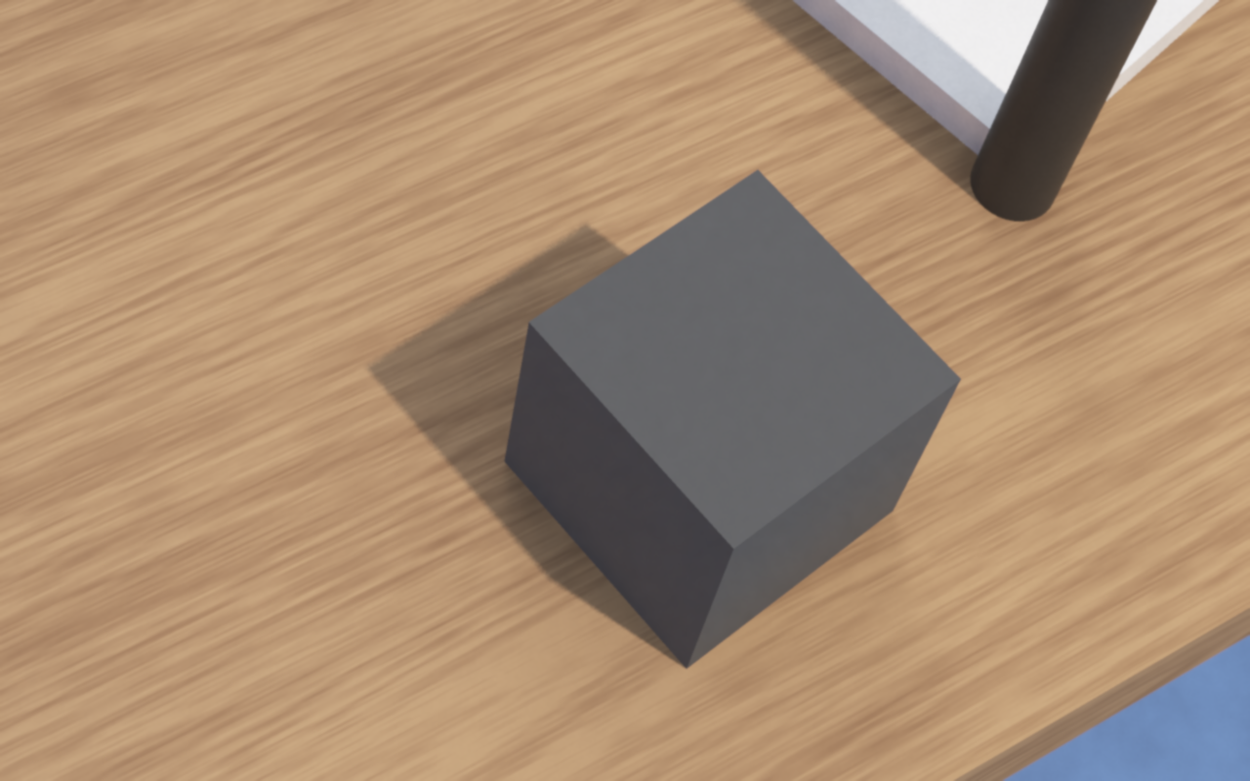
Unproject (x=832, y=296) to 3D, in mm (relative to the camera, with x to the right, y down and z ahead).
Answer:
(31, -14, 358)

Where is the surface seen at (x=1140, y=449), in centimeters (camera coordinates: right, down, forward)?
(8.7, 1.0, 40.5)

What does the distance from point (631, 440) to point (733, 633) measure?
0.166ft

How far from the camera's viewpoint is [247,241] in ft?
1.321

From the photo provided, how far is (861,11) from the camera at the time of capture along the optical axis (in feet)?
1.417

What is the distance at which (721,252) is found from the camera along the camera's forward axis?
1.178ft

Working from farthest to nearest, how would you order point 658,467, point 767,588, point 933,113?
point 933,113 → point 767,588 → point 658,467

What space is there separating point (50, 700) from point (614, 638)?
87mm

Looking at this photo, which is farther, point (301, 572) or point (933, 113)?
point (933, 113)

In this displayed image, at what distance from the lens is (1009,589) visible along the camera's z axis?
0.389 m

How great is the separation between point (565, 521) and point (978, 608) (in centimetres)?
6.8

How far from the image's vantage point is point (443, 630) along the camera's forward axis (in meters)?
0.374

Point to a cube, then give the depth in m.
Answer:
(723, 414), 0.346 m

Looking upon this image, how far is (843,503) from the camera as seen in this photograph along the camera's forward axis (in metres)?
0.363

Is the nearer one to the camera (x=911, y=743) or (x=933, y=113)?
(x=911, y=743)

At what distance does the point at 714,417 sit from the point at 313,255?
91 mm

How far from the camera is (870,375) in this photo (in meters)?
0.352

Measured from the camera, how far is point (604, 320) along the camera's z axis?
0.351 metres
